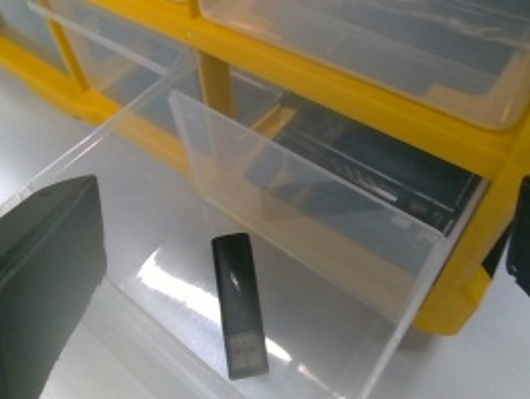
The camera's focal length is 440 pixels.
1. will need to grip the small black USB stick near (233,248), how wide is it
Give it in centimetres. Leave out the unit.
1.5
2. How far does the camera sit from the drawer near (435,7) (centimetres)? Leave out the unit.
11.3
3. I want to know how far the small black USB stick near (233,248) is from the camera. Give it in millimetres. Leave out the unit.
200
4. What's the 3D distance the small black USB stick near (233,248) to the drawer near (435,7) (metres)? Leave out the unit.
0.131
